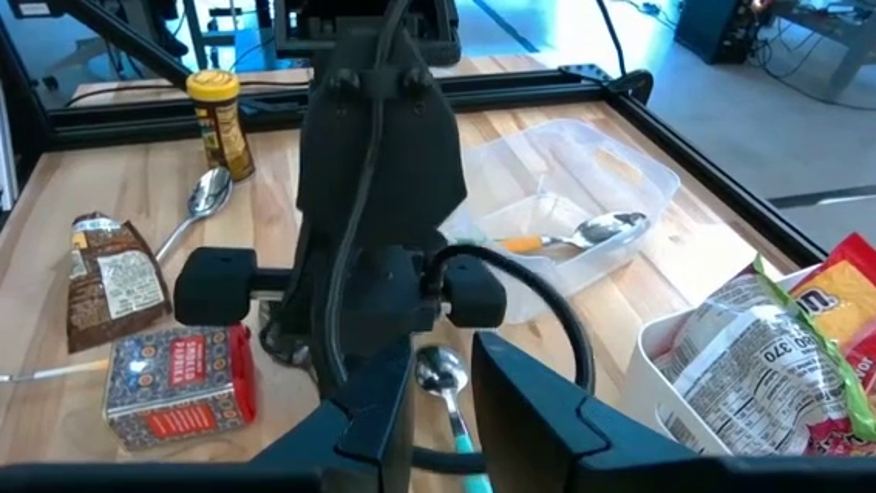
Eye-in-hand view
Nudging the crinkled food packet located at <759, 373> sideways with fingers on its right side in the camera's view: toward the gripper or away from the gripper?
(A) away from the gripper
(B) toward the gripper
(B) toward the gripper
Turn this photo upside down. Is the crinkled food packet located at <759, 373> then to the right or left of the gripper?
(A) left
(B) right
(A) left
